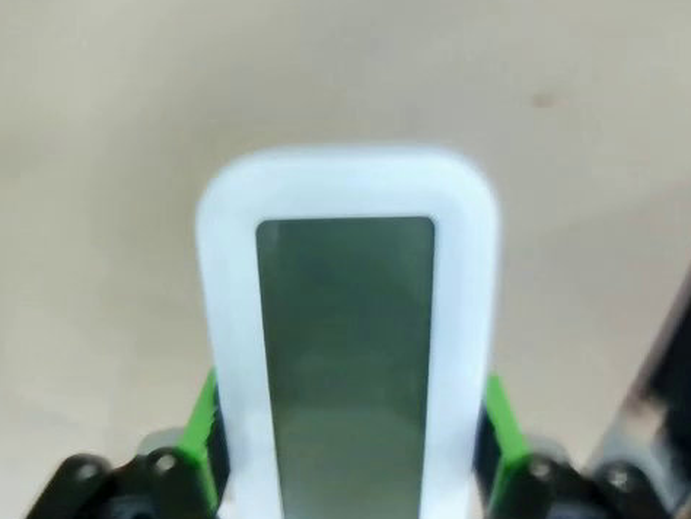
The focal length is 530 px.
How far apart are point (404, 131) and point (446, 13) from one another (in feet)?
0.259

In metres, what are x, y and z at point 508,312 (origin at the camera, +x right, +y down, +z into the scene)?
(0.120, 0.040, 0.377)

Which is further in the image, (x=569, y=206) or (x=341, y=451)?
(x=569, y=206)

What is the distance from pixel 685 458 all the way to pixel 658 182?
0.347m

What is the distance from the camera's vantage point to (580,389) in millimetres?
427

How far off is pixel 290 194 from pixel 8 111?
25.0 centimetres

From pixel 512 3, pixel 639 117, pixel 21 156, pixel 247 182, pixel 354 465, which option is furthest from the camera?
pixel 639 117

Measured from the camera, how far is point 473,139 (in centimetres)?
32.7

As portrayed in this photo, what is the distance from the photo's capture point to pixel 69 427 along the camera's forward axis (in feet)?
1.075

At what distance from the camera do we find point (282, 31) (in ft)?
0.917

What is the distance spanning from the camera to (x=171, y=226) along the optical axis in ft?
0.989

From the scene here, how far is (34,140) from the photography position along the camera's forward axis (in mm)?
266

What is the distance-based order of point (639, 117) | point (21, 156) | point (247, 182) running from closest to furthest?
point (247, 182), point (21, 156), point (639, 117)

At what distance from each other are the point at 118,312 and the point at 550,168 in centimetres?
30.2

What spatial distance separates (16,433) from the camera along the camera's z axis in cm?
32.0

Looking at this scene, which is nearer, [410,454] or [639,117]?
[410,454]

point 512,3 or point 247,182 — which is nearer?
point 247,182

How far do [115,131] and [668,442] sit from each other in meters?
0.653

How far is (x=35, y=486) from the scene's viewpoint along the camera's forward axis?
0.337m

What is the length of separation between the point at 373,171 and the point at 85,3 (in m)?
0.244

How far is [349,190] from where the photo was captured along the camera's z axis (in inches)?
4.10

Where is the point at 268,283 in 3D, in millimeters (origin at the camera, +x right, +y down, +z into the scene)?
(-16, 5, 109)

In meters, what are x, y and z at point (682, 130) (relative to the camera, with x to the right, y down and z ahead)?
(0.279, -0.102, 0.366)
